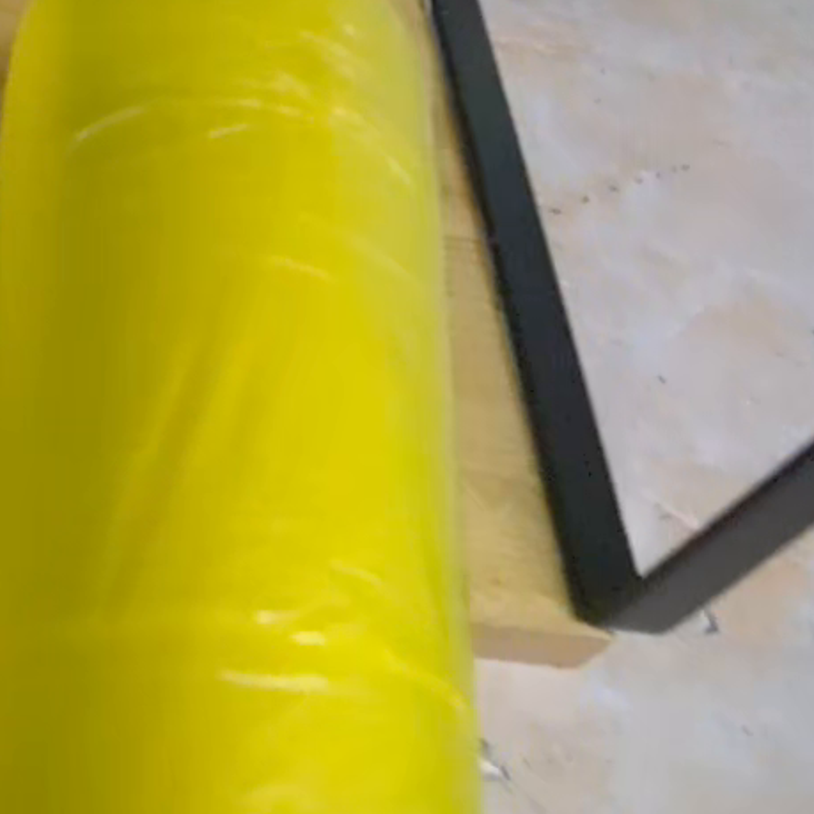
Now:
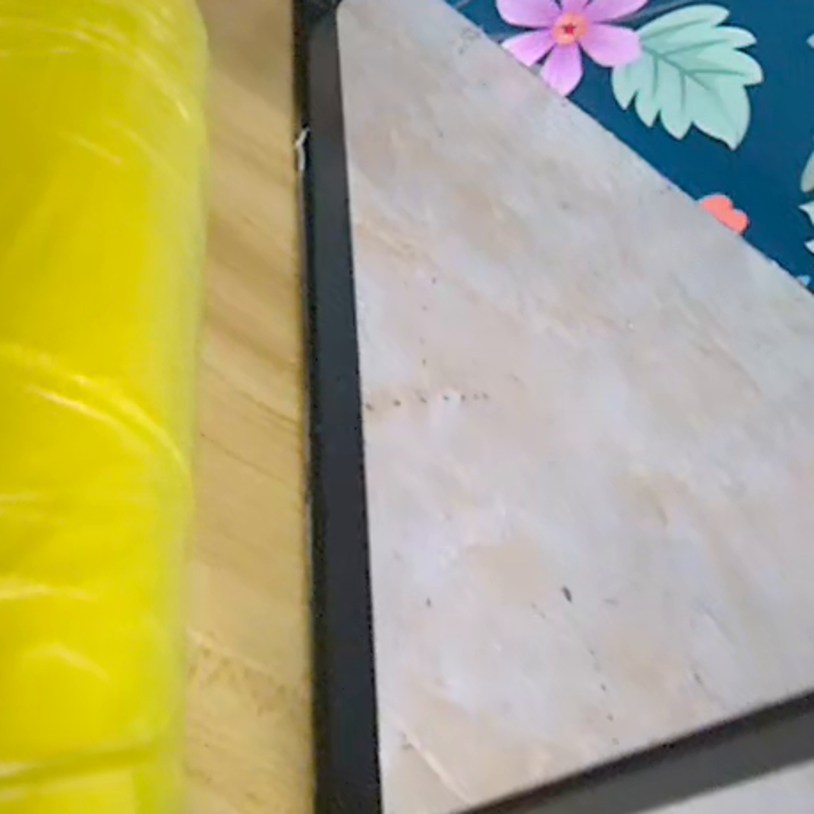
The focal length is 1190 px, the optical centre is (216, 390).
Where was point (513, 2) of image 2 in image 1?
out of view
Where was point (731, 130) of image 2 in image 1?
out of view
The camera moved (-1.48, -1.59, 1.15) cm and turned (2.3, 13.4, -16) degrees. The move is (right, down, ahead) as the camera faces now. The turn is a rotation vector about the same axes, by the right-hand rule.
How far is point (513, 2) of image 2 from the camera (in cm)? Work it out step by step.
Same point in image 1: out of view, so can't triangulate
Depth ≈ 44.4 cm
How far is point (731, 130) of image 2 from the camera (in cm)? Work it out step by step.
Same point in image 1: out of view, so can't triangulate
Depth ≈ 49.7 cm
